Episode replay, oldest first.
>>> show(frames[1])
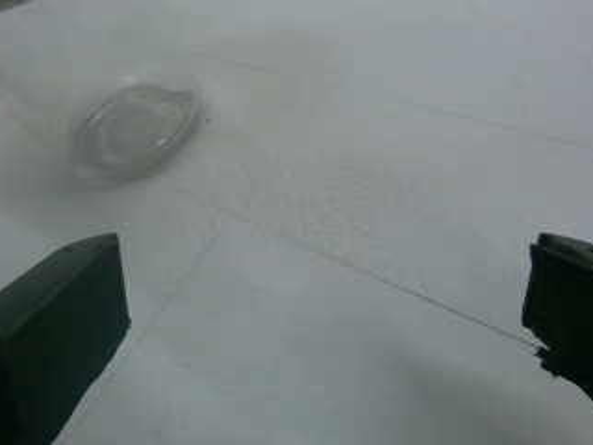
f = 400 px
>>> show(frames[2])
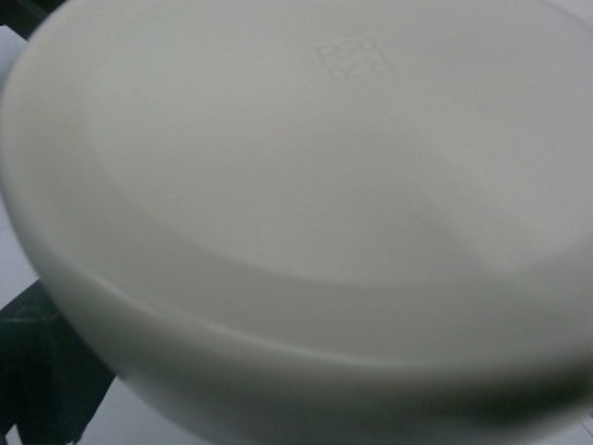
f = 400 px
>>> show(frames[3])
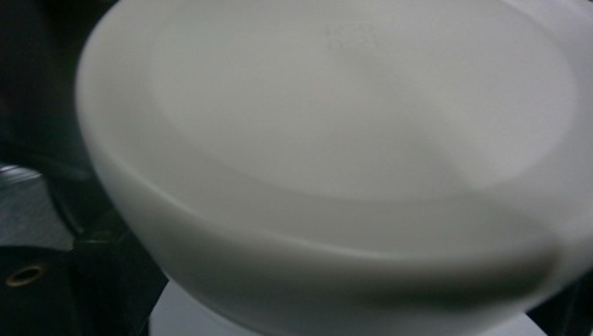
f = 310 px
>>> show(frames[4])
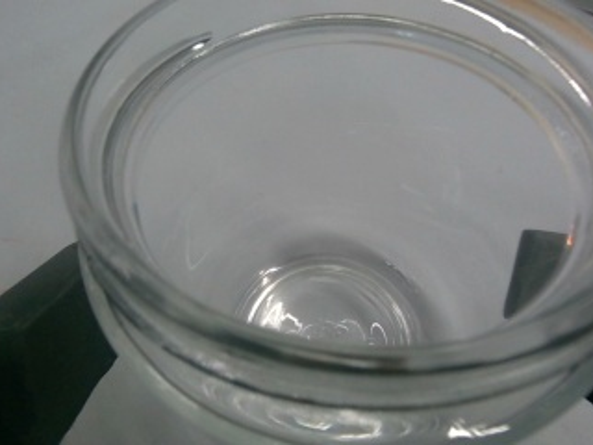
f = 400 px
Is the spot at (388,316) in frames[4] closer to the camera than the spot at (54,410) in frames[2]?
No
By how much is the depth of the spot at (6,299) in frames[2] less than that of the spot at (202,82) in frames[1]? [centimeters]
4.8 cm
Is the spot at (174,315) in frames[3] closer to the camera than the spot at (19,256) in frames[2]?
Yes
